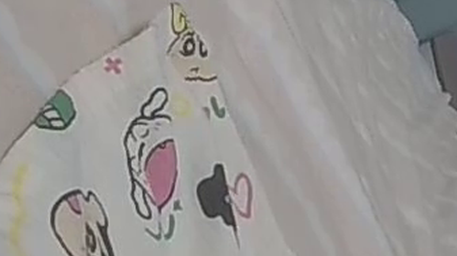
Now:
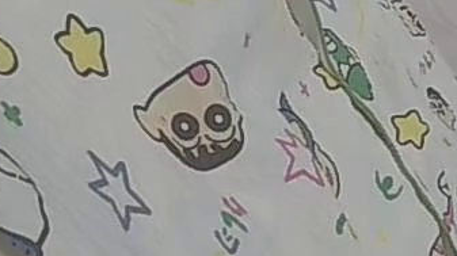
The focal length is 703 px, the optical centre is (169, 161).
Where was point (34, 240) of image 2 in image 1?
out of view
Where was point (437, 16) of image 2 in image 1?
out of view
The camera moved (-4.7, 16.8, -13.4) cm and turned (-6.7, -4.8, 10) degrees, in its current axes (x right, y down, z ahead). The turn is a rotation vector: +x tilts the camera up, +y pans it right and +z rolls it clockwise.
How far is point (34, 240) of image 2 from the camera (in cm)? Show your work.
Match in image 1: out of view, so can't triangulate
Depth by eye ≈ 17.8 cm
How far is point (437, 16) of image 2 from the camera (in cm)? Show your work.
Match in image 1: out of view, so can't triangulate
Depth by eye ≈ 63.3 cm
